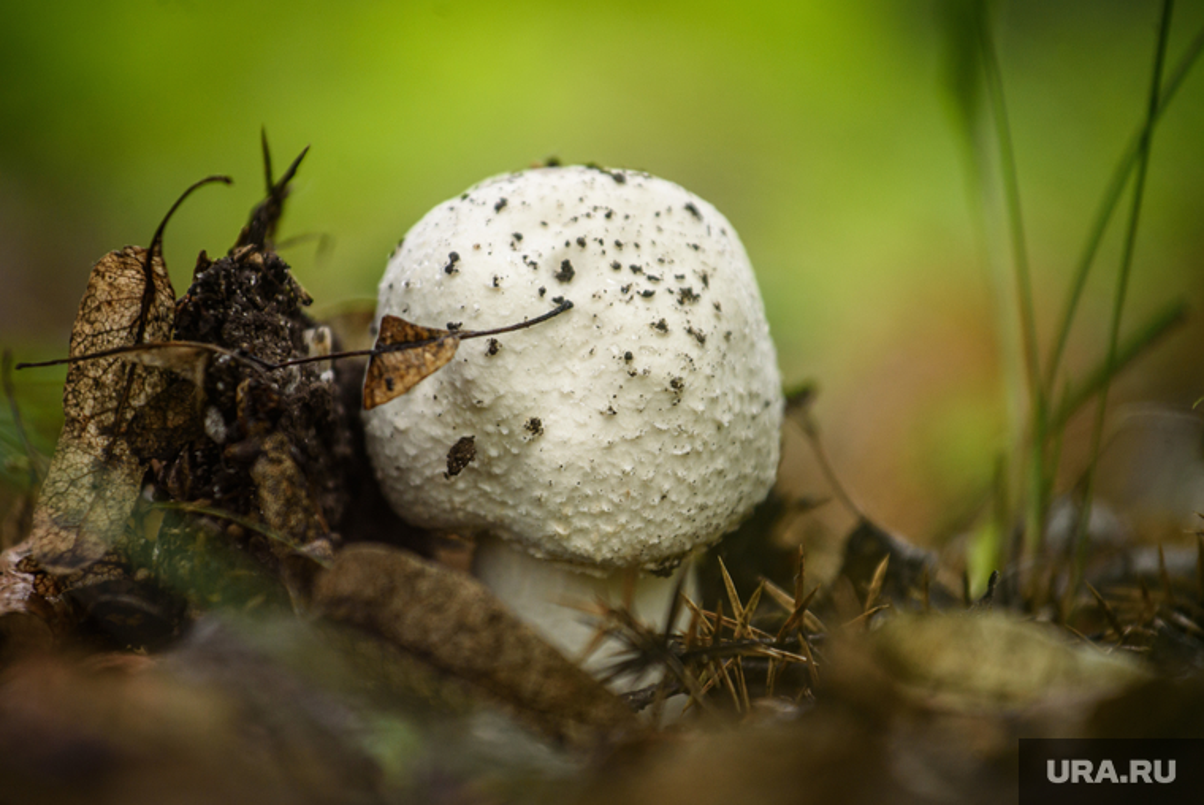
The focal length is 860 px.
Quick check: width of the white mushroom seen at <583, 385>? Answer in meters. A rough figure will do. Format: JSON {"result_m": 0.06}
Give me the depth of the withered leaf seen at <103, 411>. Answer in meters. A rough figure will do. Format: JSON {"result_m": 0.11}
